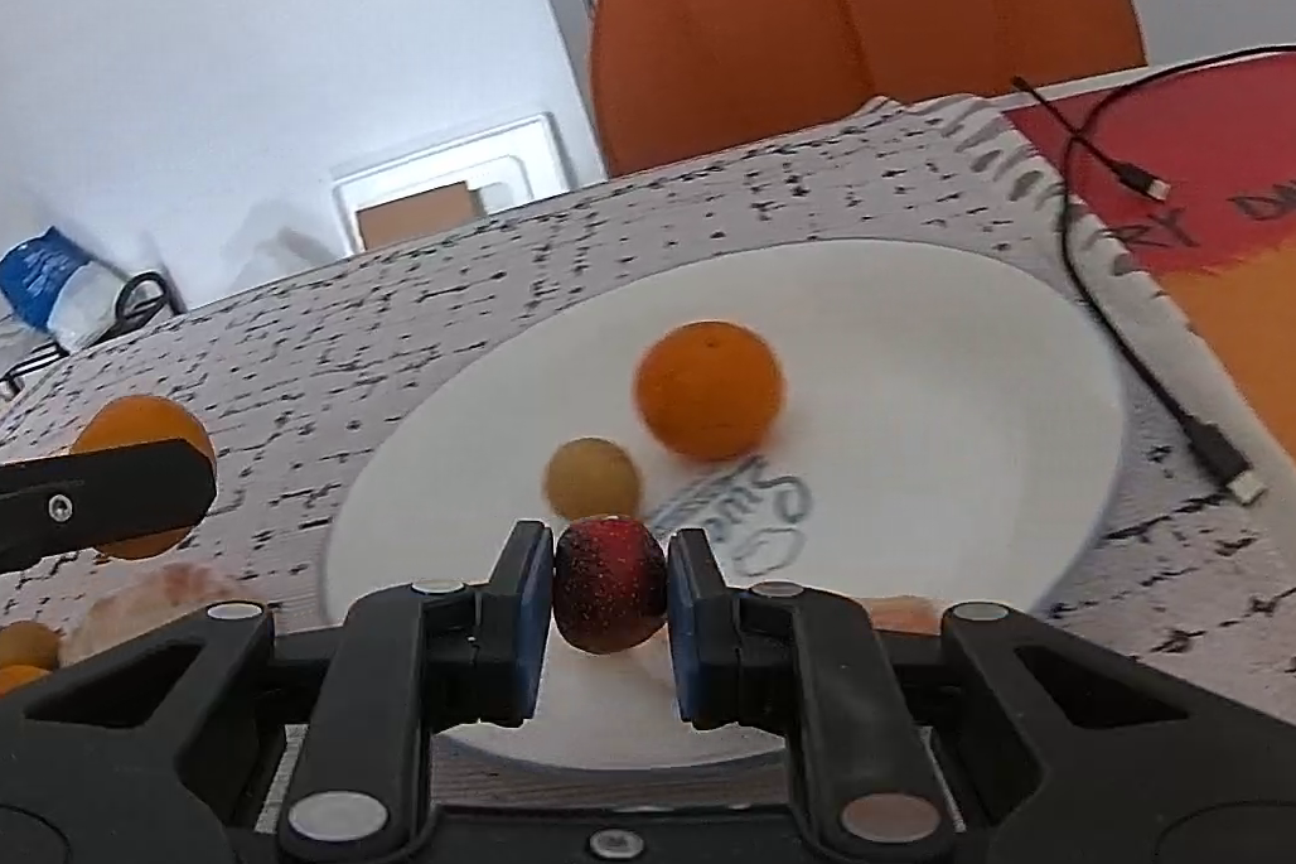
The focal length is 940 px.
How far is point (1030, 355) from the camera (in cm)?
22.8
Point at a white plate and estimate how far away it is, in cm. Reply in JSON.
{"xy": [943, 453], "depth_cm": 23.5}
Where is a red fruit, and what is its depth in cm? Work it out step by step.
Pixel: (607, 560)
Endpoints: (609, 516), (609, 652)
Apparent size = 652 - 516 = 136 px
Physical size ~ 2.0 cm
Depth = focal length * physical size / apparent size = 940 * 2.0 / 136 = 13.8 cm
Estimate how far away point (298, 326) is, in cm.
50.8
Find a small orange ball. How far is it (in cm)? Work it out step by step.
Pixel: (705, 390)
Endpoints: (660, 440), (762, 339)
Apparent size = sqrt((762 - 660)**2 + (440 - 339)**2) = 144 px
Physical size ~ 4.1 cm
Depth = focal length * physical size / apparent size = 940 * 4.1 / 144 = 26.8 cm
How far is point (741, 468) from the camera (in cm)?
26.7
